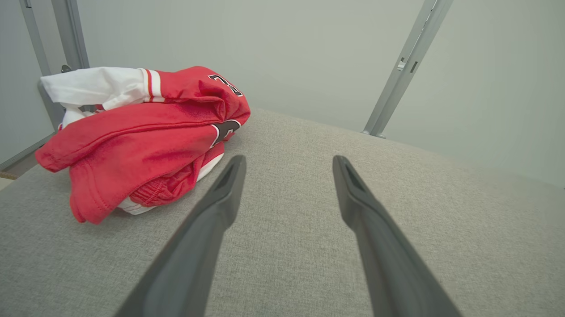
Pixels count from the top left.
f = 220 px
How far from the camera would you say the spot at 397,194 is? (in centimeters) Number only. 30.6
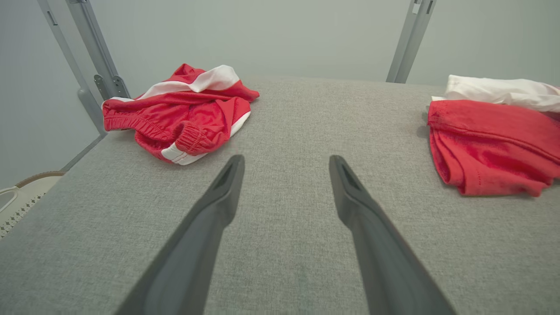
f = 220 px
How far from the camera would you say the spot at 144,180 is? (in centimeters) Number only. 21.6
